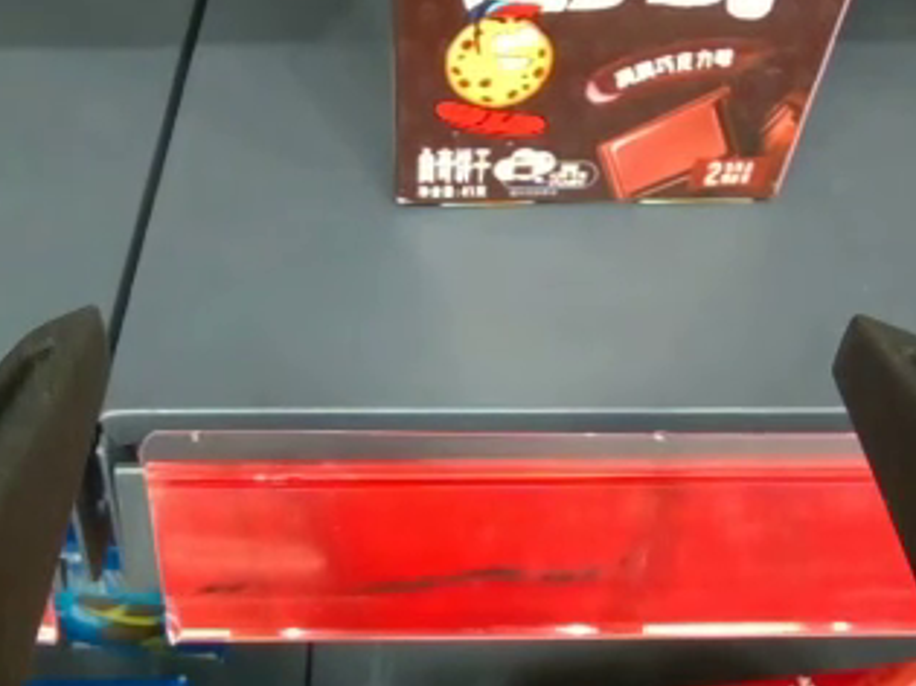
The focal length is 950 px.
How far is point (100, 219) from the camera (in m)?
0.218
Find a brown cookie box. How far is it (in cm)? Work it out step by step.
Position in the image: (641, 18)
Edge pixels: (394, 27), (838, 27)
Apparent span = 838 − 394 = 444 px
Real span ≈ 8.7 cm
Distance from the camera = focal length × real span / apparent span = 950 × 8.7 / 444 = 18.6 cm
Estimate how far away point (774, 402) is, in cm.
18.3
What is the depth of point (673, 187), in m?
0.215
